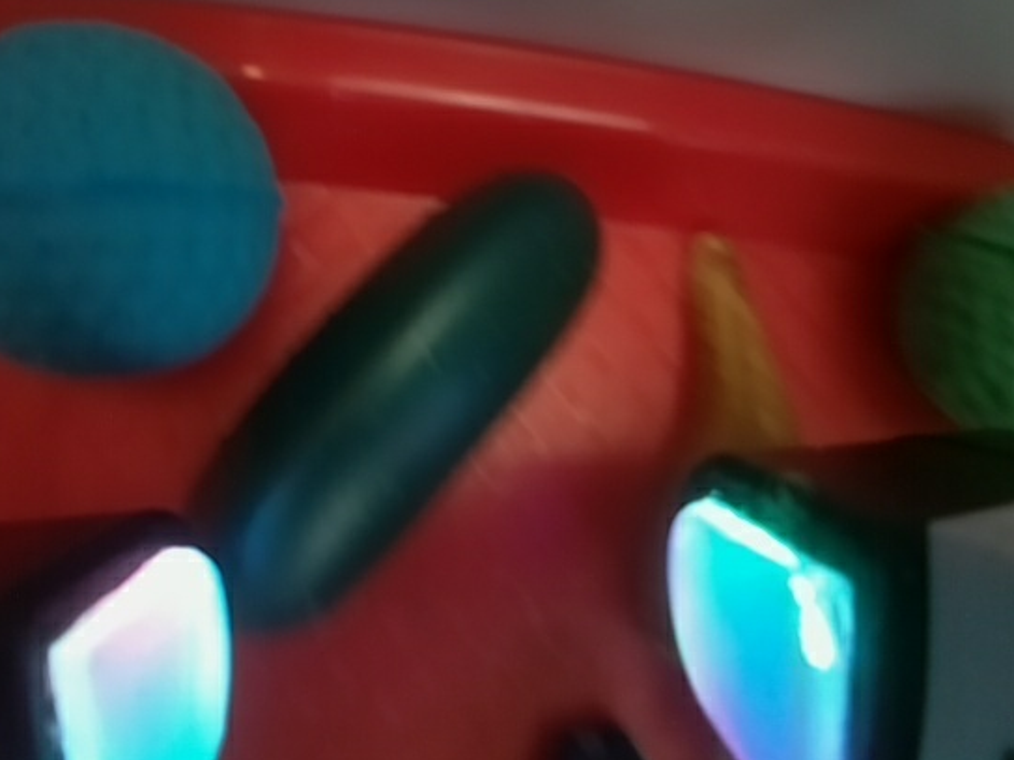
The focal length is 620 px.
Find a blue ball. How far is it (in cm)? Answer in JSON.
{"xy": [86, 193], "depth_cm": 5.5}
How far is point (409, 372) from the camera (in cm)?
6.9
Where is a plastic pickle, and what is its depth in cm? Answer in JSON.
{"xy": [404, 389], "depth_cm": 6.8}
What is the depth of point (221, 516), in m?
0.07
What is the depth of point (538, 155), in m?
0.09
